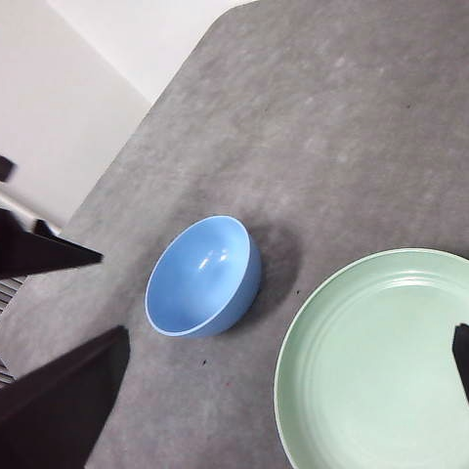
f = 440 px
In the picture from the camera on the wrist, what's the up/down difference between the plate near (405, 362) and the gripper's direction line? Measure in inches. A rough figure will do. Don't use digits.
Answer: down by six inches
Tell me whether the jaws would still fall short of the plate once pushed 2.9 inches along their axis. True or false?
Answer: true
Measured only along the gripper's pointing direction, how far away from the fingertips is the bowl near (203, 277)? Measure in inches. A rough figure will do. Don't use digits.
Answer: fourteen inches
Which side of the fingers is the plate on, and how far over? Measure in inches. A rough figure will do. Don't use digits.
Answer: right by three inches
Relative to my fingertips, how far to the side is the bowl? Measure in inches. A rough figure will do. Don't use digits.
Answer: left by four inches
